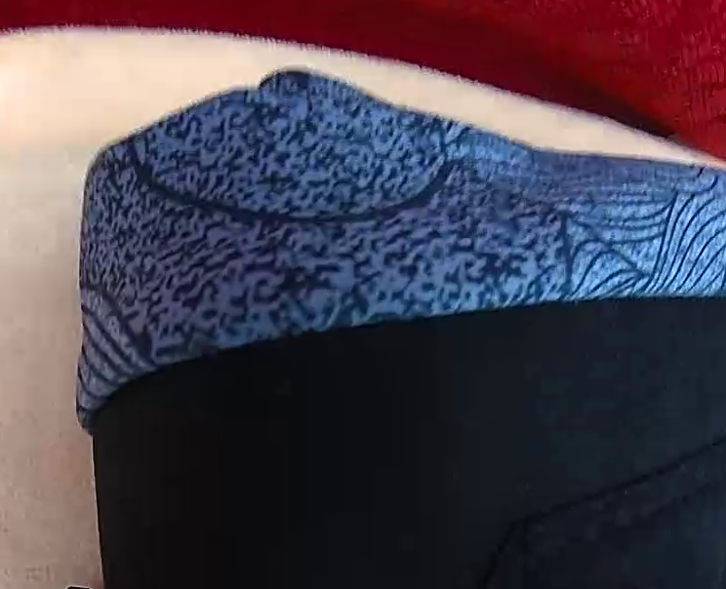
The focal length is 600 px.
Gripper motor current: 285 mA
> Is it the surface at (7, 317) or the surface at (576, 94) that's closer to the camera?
the surface at (7, 317)
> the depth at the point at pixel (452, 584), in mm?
89 mm
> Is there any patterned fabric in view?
Yes, there is a piece of blue fabric with a dark pattern.
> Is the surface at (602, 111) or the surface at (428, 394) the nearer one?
the surface at (428, 394)
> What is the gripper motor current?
The gripper motor current is 285 mA.
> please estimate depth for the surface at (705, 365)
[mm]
129 mm
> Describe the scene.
A close-up shows a blue fabric item with dark squiggles and curved lines, next to black fabric with visible stitching. Red textured material runs across the top, and a pale surface shows behind and to the left.
